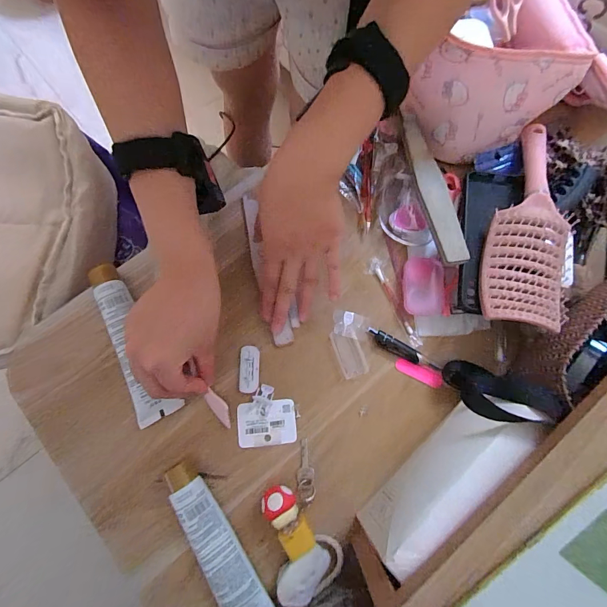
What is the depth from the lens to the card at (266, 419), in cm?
34.3
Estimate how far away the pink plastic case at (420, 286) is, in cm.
37.3
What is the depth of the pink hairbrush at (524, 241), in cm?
33.8
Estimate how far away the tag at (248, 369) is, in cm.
35.2
